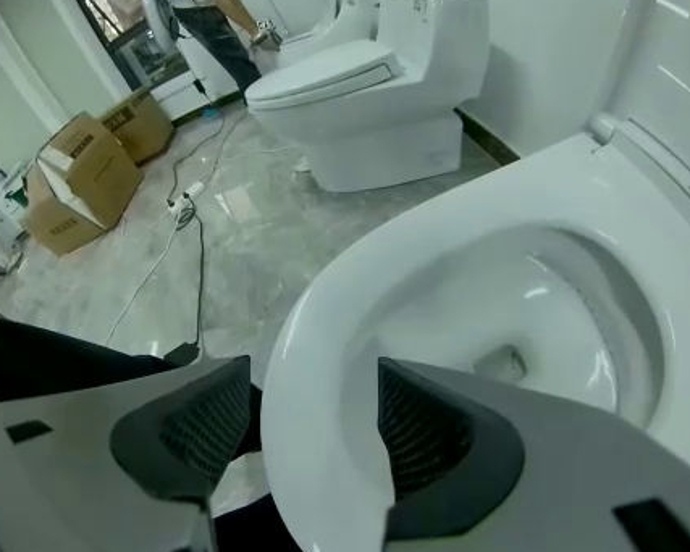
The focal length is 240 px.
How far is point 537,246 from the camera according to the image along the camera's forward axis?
27.0 centimetres

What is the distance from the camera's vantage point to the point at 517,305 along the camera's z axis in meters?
0.346

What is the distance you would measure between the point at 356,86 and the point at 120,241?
137.3 cm

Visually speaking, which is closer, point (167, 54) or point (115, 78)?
point (115, 78)

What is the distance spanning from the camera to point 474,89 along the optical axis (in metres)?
0.541

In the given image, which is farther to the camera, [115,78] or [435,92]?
[115,78]

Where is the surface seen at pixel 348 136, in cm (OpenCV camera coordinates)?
(1.7, -41.7, 66.2)

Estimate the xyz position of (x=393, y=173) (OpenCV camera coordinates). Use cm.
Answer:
(17.6, -35.5, 80.7)

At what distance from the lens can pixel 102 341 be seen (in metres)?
0.704

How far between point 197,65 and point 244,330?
221.0 cm

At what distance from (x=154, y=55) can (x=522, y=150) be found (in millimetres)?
2993

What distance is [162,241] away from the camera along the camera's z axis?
36.23 inches

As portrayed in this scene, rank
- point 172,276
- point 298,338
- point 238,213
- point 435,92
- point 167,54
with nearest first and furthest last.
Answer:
point 298,338
point 435,92
point 172,276
point 238,213
point 167,54

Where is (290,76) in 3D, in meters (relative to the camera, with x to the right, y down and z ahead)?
(-0.142, -0.557, 0.538)

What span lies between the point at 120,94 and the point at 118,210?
128.3cm

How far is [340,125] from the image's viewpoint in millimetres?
593

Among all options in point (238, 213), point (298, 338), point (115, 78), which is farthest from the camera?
point (115, 78)

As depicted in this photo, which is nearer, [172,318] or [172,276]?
[172,318]

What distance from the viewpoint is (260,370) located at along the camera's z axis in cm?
60.4

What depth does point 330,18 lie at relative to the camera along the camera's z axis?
3.109 ft

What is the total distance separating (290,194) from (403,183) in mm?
443

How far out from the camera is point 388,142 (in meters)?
0.708

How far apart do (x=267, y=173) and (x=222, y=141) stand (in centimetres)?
65.1
